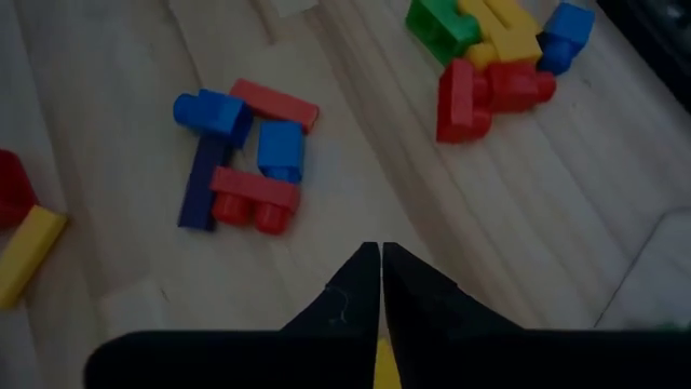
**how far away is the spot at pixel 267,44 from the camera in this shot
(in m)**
0.334 metres

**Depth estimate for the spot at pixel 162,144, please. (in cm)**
30.5 centimetres

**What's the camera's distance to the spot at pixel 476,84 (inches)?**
11.5 inches

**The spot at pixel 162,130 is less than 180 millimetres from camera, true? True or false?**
false

